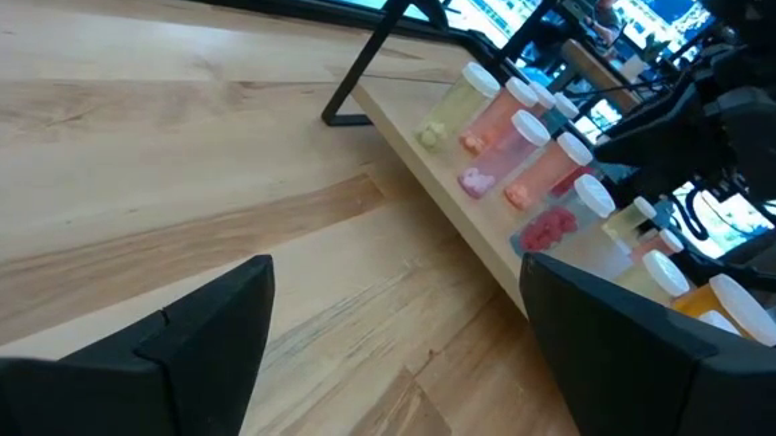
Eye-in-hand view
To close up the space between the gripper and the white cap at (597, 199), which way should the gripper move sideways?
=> right
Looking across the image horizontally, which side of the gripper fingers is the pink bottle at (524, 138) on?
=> right
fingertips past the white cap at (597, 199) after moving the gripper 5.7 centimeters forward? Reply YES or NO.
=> NO
